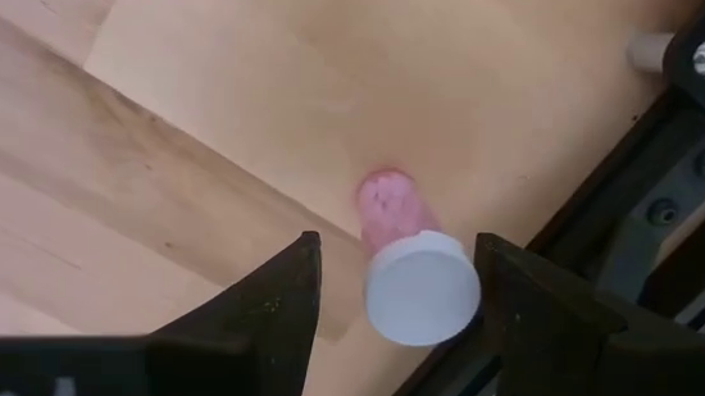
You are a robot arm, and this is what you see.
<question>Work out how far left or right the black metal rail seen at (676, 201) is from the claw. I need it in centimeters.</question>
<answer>Right: 8.7 cm.</answer>
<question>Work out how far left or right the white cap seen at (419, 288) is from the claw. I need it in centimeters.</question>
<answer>Right: 0.1 cm.</answer>
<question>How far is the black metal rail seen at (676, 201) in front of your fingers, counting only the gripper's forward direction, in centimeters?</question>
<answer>Around 2.4 cm.</answer>
